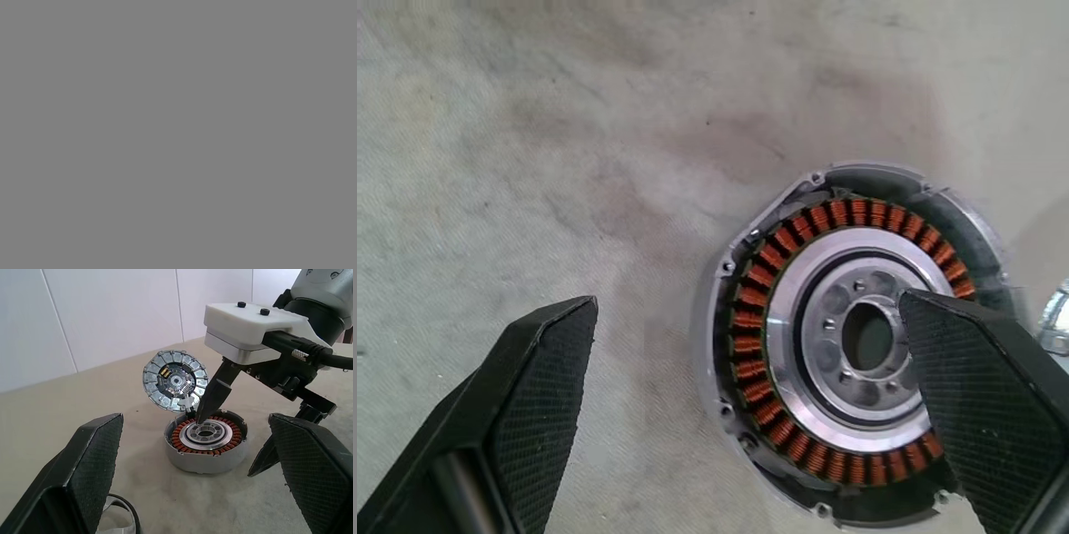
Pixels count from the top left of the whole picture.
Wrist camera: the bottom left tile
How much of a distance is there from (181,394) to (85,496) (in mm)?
193

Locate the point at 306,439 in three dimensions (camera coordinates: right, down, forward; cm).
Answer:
(4.5, 1.2, 7.4)

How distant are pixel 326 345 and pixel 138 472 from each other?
200 mm

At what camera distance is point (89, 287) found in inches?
21.05

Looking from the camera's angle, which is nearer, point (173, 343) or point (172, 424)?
point (172, 424)

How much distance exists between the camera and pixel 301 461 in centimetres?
7.6

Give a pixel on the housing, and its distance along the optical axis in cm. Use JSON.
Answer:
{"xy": [206, 441], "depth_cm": 22.7}

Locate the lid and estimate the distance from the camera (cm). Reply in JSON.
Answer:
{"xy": [174, 380], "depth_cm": 24.6}

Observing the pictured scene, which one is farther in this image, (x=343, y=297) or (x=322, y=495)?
(x=343, y=297)

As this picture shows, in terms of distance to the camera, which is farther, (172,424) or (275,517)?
(172,424)

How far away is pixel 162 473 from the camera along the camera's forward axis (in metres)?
0.225

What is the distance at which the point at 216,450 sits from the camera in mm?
216

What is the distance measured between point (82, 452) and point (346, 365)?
0.124 metres

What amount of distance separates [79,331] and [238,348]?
538mm

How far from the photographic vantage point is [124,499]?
19.3 centimetres

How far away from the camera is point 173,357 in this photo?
0.234m

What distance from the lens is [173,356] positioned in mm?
234

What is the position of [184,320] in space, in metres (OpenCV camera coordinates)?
(0.028, -0.287, 0.748)

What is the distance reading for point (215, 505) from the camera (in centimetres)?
18.7
